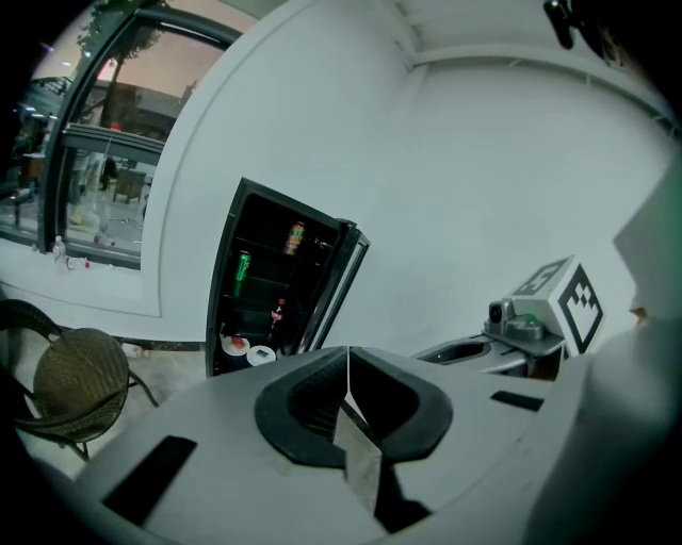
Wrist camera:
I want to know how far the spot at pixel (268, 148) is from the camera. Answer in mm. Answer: about 581 mm
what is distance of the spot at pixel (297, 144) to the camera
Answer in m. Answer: about 0.640 m
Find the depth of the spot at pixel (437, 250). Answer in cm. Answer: about 66.1 cm
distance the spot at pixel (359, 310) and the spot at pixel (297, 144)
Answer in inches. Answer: about 36.6 in
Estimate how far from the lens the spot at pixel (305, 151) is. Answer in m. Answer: about 0.673 m
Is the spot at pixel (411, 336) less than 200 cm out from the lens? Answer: yes
